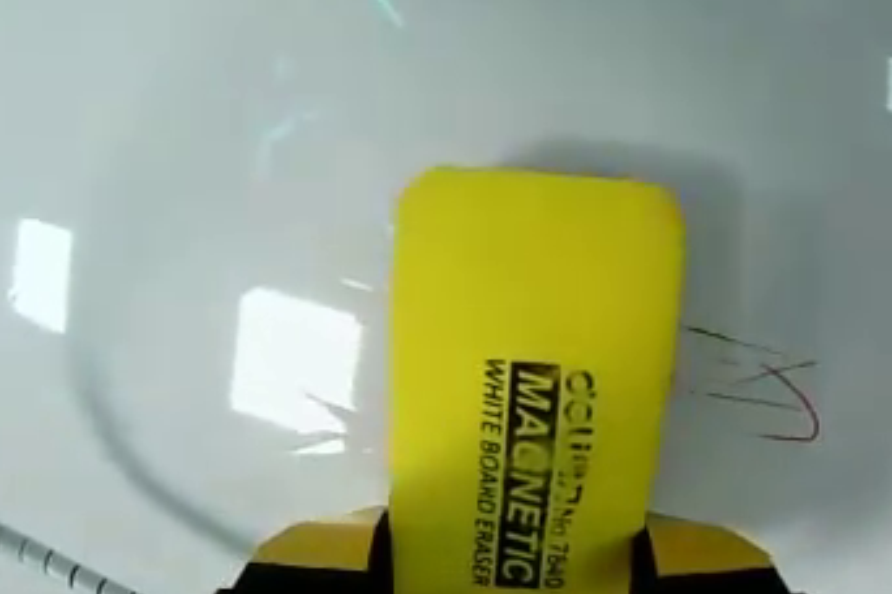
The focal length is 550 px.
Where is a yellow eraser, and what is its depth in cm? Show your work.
Pixel: (535, 280)
Edge pixels: (389, 423), (659, 443)
Size in pixels = sqrt((659 - 389)**2 + (443 - 423)**2) = 271 px
True size ~ 4.5 cm
Depth = focal length * true size / size in pixels = 550 * 4.5 / 271 = 9.1 cm
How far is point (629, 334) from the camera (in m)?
0.085
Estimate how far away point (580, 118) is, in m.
0.115
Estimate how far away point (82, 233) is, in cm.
13.3
